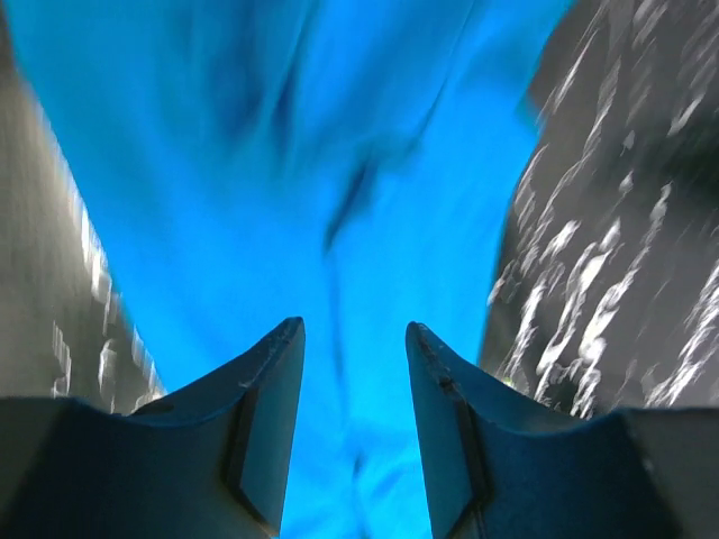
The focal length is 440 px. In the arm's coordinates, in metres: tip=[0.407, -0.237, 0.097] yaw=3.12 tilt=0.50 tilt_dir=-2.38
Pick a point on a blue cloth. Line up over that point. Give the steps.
Blue cloth: at (312, 160)
Where the gripper would land: (300, 239)
Gap right in the image ≈ 0.007 m
Gap up in the image ≈ 0.038 m
Image right, in the arm's axes = (cos(yaw), sin(yaw)) = (cos(3.12), sin(3.12)) = (-1.000, 0.022)
Image up, in the arm's axes = (-sin(yaw), cos(yaw)) = (-0.022, -1.000)
Move = gap right × image right + gap up × image up = 0.007 × (-1.000, 0.022) + 0.038 × (-0.022, -1.000) = (-0.008, -0.038) m
Goal = tip + move = (0.407, -0.237) + (-0.008, -0.038) = (0.399, -0.275) m
Distance to move = √((-0.008)² + (-0.038)²) = 0.039 m
Lined up before moving (within 0.02 m)? 0.039 ≥ 0.02, so no
